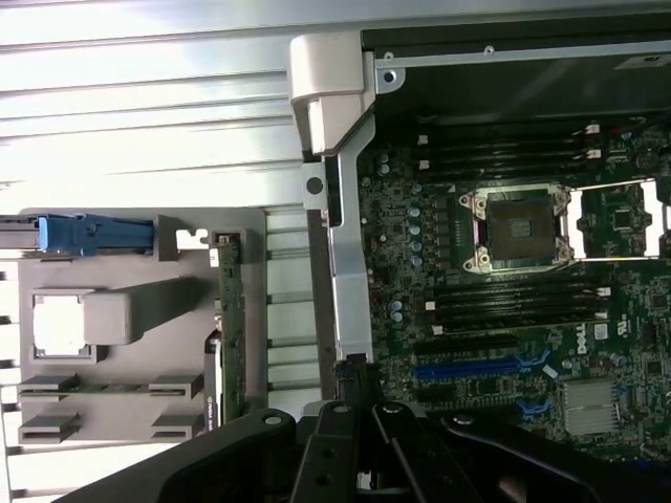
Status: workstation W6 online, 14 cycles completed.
Q1. Let me know whether the point near <58, 320> is farther from the camera than 50 cm. (yes/no)
A1. no

Q2. Less than 50 cm between the lens and the narrow strip near <229, 326>? (yes/no)
A2. yes

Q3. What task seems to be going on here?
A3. A robot seems to be fitting or removing parts in a computer.

Q4. In this picture, how far from the camera is the blue rail near <85, 234>? Round it.
A4. The camera is 23 cm from the blue rail near <85, 234>.

Q5. Using depth, how far is the blue rail near <85, 234> from the open processor socket near <519, 224>? Round it.
A5. Somewhere around 32 cm.

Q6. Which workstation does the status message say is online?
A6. W6

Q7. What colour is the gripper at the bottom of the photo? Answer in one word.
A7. Black

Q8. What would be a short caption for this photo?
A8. Robot gripper above computer parts

